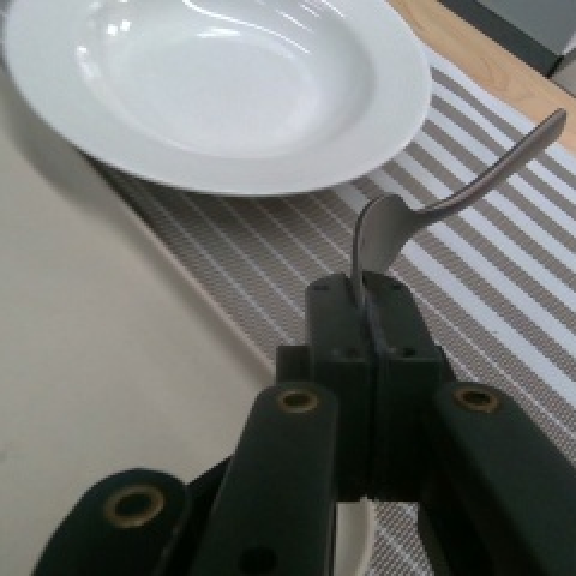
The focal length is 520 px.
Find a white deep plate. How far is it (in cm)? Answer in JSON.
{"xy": [231, 97], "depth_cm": 27.7}
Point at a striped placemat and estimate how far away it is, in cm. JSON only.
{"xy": [567, 294], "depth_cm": 26.0}
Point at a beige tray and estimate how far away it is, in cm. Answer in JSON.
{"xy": [25, 363], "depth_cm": 19.0}
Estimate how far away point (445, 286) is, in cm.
24.8
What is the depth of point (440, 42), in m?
0.374
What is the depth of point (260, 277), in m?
0.230
